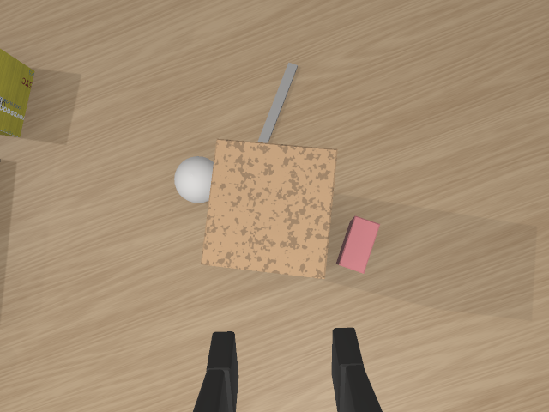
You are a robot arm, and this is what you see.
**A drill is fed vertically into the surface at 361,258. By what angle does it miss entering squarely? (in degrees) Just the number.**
0

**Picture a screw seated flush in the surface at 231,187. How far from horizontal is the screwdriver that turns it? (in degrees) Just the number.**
90

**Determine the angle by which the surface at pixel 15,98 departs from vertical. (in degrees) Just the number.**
0

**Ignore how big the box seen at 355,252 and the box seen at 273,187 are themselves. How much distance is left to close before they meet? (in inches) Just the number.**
0.4

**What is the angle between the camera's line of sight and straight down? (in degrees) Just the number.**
8

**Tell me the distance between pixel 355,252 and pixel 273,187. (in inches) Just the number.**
4.8

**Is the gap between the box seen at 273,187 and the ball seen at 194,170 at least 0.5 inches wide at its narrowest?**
Yep

